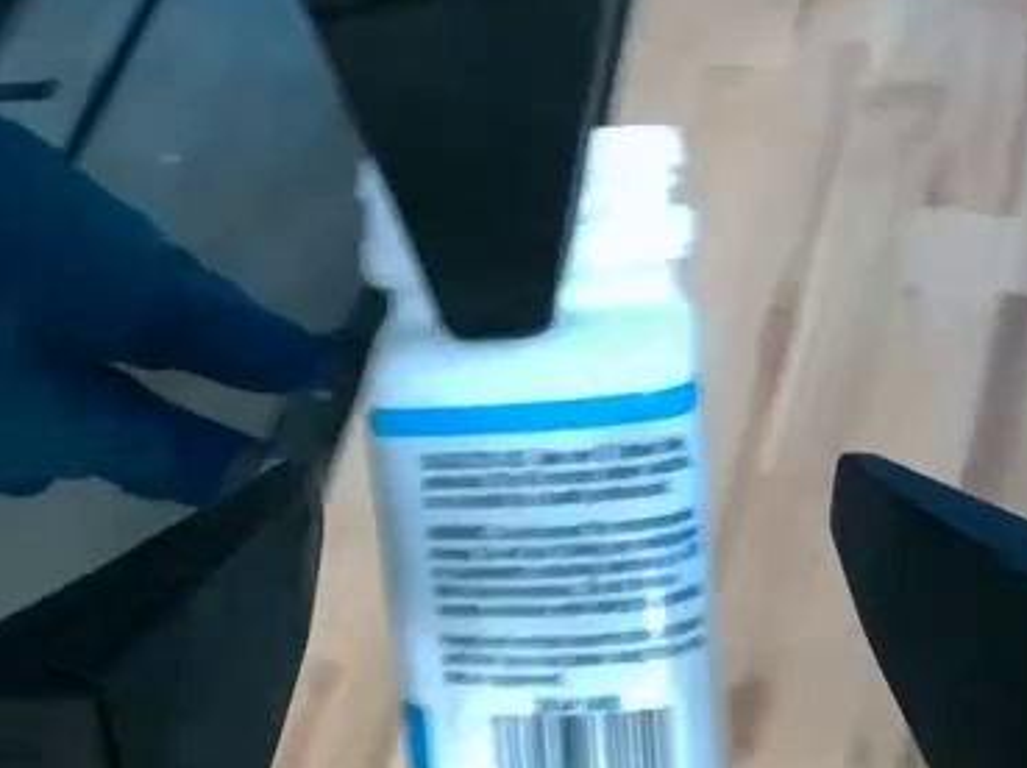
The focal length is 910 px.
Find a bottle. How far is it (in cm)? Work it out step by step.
Pixel: (532, 432)
Opposite edges: (375, 497), (703, 479)
Size in pixels = √((703 − 375)² + (497 − 479)²) = 328 px
Real size ≈ 3.5 cm
Distance from the camera = focal length × real size ÷ size in pixels = 910 × 3.5 ÷ 328 = 9.7 cm
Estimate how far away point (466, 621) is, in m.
0.10
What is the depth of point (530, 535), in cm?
9.3
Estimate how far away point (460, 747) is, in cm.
9.7
